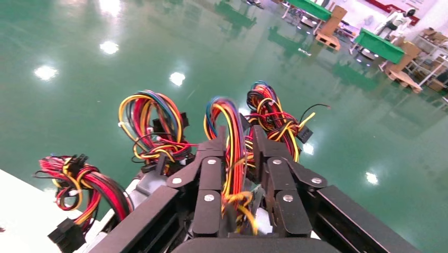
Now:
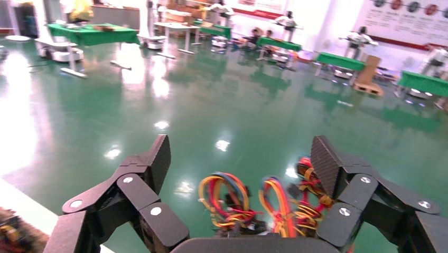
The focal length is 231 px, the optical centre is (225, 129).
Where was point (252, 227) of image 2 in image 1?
[184, 162]
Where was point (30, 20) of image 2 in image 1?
out of view
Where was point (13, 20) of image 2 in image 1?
out of view
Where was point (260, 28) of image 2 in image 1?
out of view
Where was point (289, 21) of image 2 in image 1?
out of view
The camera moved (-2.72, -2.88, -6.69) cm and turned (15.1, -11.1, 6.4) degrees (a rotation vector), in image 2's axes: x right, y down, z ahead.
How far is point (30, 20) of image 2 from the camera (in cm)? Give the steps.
In image 1: out of view, so can't triangulate
Estimated depth: about 314.0 cm
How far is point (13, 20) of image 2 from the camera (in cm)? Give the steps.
In image 1: out of view, so can't triangulate
Estimated depth: about 311.7 cm
